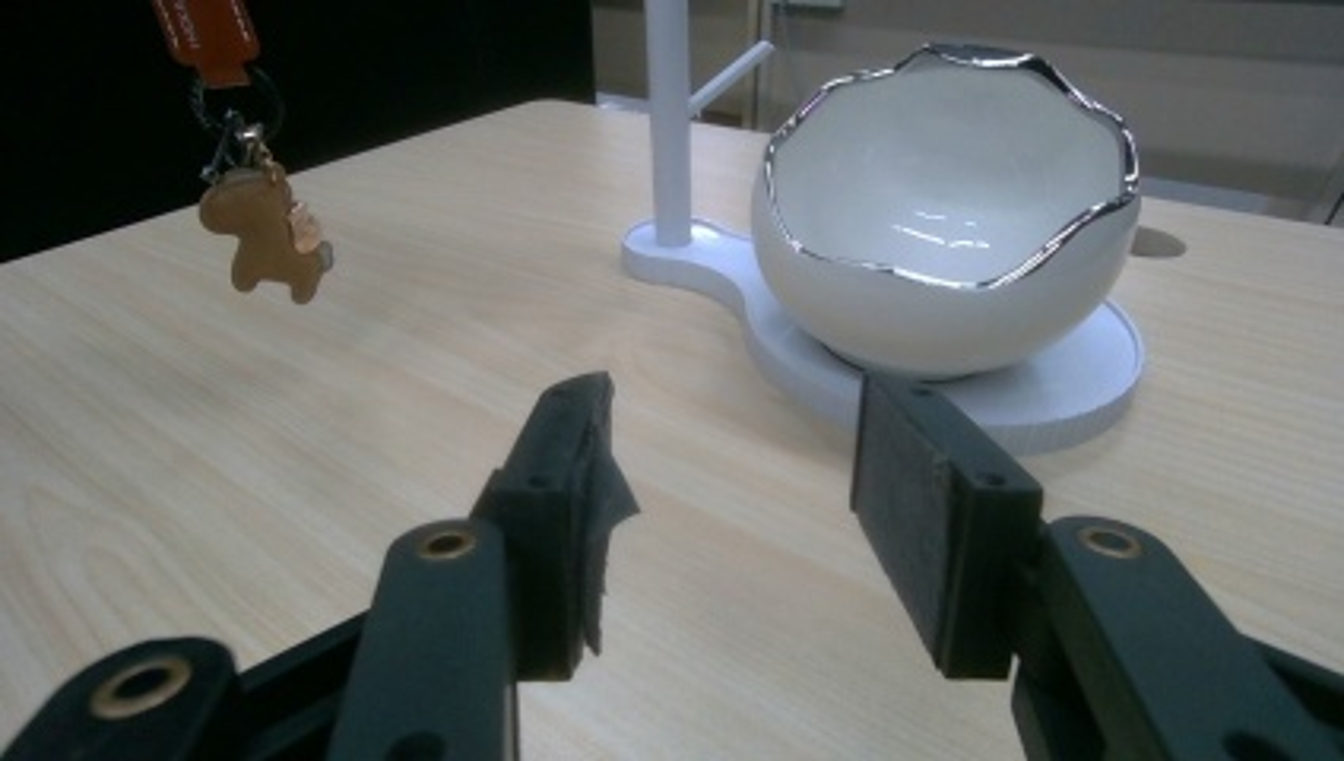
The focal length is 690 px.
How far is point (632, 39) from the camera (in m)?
1.810
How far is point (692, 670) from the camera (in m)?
0.184
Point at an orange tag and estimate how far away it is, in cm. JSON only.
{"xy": [204, 45], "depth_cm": 22.2}
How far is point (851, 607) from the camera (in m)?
0.198
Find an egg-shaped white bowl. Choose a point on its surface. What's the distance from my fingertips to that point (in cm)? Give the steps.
Where the fingertips would meet: at (725, 420), depth ≈ 11.2 cm
Egg-shaped white bowl: at (946, 198), depth ≈ 29.2 cm
Forward = object depth - fingertip depth = 29.2 - 11.2 = 18.0 cm
Right of the fingertips ≈ 10.8 cm
Down from the fingertips ≈ -8.4 cm
Total distance = sqrt(forward^2 + right^2 + down^2) = sqrt(18.0^2 + 10.8^2 + (-8.4)^2) = 22.6 cm
